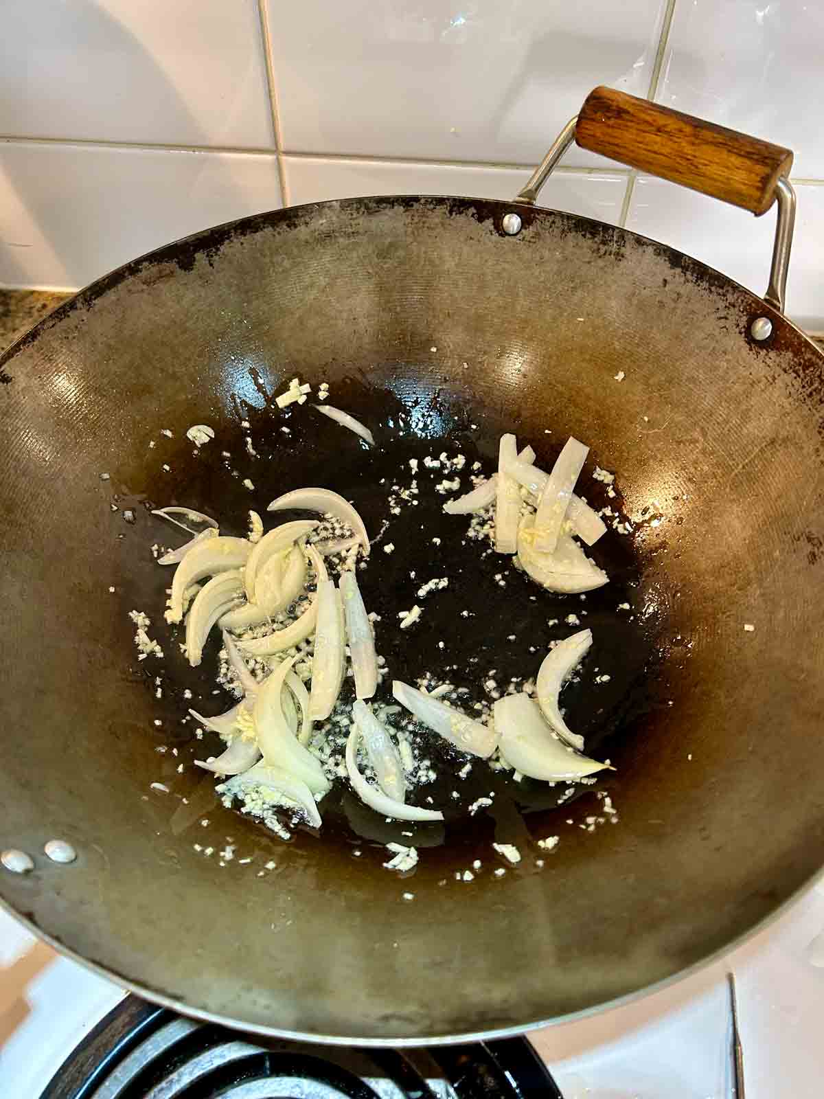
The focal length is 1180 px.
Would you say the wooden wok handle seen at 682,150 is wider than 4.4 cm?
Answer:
no
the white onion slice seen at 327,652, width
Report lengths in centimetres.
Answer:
1.4
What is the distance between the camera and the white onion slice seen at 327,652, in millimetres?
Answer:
539
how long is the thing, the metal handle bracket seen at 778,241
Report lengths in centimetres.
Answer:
11.8
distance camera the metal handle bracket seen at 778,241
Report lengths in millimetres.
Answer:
519
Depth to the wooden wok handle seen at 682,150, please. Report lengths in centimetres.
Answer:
51.2
